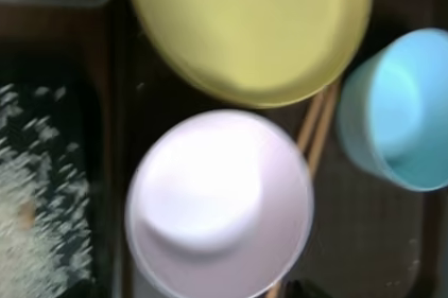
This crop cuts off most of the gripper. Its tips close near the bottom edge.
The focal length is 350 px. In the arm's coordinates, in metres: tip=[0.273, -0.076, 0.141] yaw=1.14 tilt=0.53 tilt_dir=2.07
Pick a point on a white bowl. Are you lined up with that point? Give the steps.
White bowl: pixel (220, 207)
Going straight down, the gripper lands at: (127, 227)
Gap right in the image ≈ 0.074 m
Gap up in the image ≈ 0.004 m
Image right, in the arm's axes = (cos(yaw), sin(yaw)) = (cos(1.14), sin(1.14)) = (0.418, 0.909)
Image up, in the arm's axes = (-sin(yaw), cos(yaw)) = (-0.909, 0.418)
Move = gap right × image right + gap up × image up = 0.074 × (0.418, 0.909) + 0.004 × (-0.909, 0.418) = (0.027, 0.069) m
Target = tip + move = (0.273, -0.076) + (0.027, 0.069) = (0.300, -0.007) m
Distance to move = √(0.027² + 0.069²) = 0.074 m
Lined up (within 0.02 m)? 0.074 ≥ 0.02, so no
